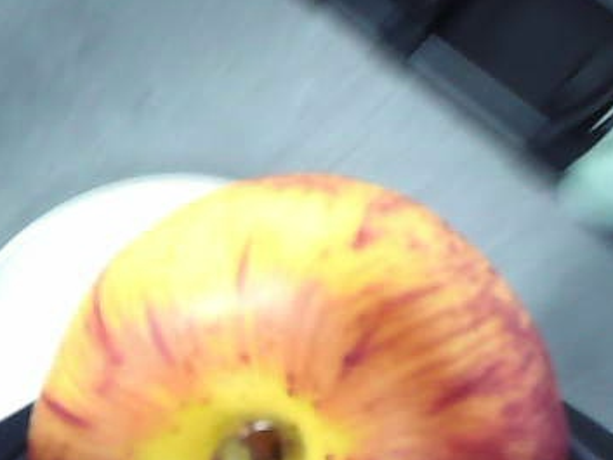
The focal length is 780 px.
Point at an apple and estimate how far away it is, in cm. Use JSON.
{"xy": [297, 400], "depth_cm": 8.3}
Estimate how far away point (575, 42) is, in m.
0.425
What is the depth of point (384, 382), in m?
0.082
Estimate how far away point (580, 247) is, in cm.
39.7
